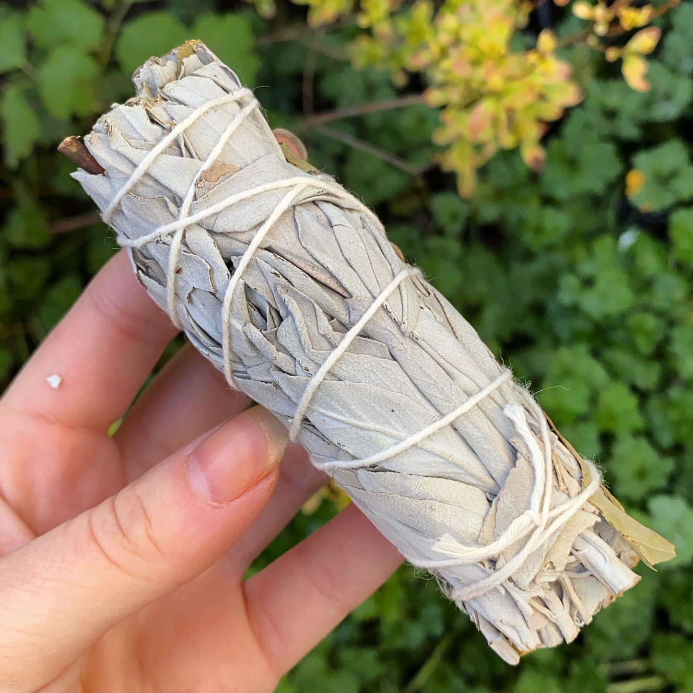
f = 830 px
Of the spot at pixel 339,216 and the spot at pixel 108,318, the shallower in depth is the spot at pixel 339,216.
From the viewpoint of this photo, the white sage bundle near 357,358 is 11.9 cm away.
The distance separating the white sage bundle near 357,358 and the spot at pixel 339,216 is roughly 2.1 cm.
The range from the camera to the spot at pixel 408,385 is 12.0 cm.
